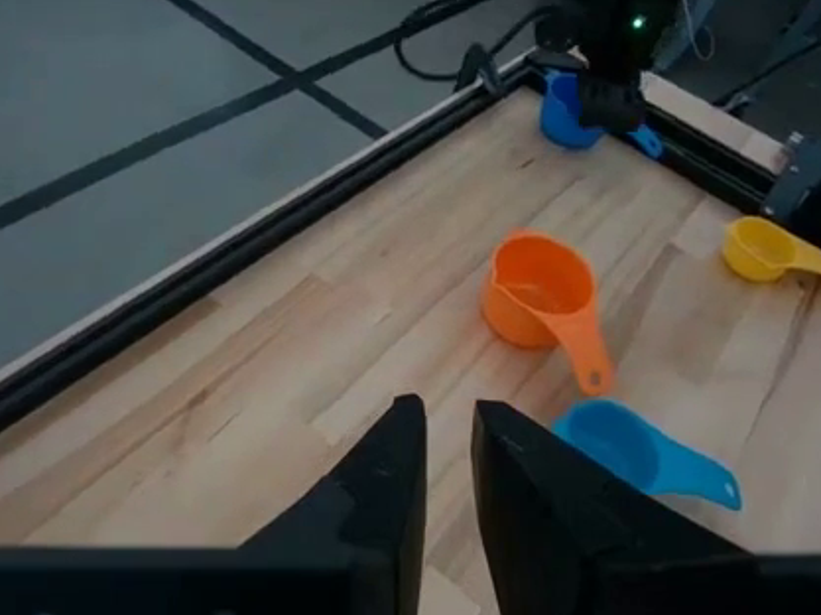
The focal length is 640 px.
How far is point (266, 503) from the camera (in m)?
0.398
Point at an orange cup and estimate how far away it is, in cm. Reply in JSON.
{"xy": [554, 271], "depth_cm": 52.0}
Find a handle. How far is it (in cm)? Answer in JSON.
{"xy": [575, 330], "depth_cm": 46.8}
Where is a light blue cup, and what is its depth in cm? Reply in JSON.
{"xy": [662, 468], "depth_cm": 42.3}
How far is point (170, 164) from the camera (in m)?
1.774
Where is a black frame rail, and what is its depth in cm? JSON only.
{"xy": [711, 164], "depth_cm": 71.8}
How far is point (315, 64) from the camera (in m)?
2.244
